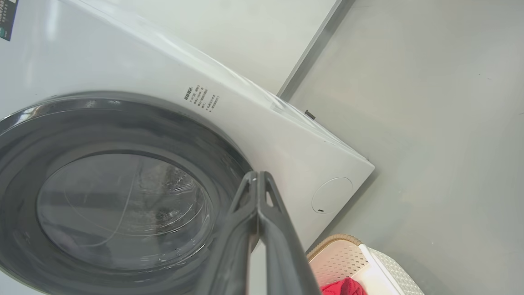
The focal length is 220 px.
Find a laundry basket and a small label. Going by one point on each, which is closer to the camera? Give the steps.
Laundry basket: at (341, 258), depth ≈ 45.1 cm
Small label: at (203, 99), depth ≈ 35.9 cm
Depths: 35.9 < 45.1
Closer: small label
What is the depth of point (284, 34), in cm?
86.9
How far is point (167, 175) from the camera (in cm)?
42.1
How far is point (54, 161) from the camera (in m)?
0.329
